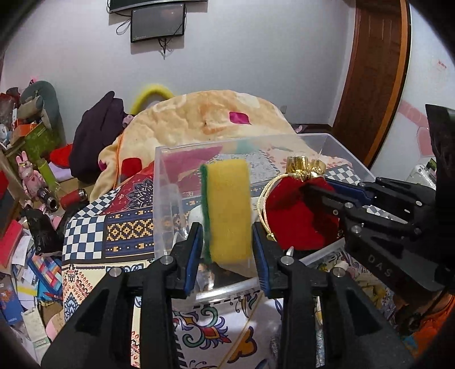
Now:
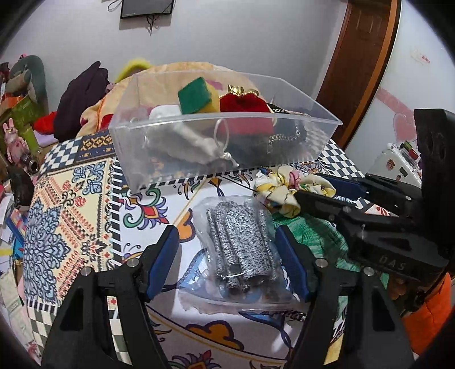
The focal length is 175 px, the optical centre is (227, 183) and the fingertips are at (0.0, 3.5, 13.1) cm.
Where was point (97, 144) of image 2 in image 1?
[126, 235]
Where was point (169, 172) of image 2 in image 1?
[222, 288]
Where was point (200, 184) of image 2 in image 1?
[258, 298]
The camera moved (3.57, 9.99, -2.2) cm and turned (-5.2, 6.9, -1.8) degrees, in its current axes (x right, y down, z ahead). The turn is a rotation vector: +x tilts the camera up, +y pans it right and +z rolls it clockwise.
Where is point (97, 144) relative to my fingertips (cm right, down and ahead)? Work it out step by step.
Same point in image 1: (126, 235)
Lens distortion: too large to triangulate
Depth ≈ 19.6 cm
Right of the camera ≈ -18.7 cm
Down from the camera ≈ -5.5 cm
Offset = (right, down, depth) - fingertips = (-18.7, -5.5, 19.6) - (0.0, 3.5, 13.1) = (-18.7, -9.0, 6.5) cm
If I closed now, would that point be between the fingertips? no
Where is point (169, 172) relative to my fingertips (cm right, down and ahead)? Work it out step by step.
Same point in image 1: (222, 288)
Lens distortion: too large to triangulate
Depth ≈ 16.1 cm
Right of the camera ≈ -5.6 cm
Down from the camera ≈ -1.0 cm
Offset = (right, down, depth) - fingertips = (-5.6, -1.0, 16.1) - (0.0, 3.5, 13.1) = (-5.6, -4.5, 3.0) cm
If I closed now, would that point be between the fingertips? no
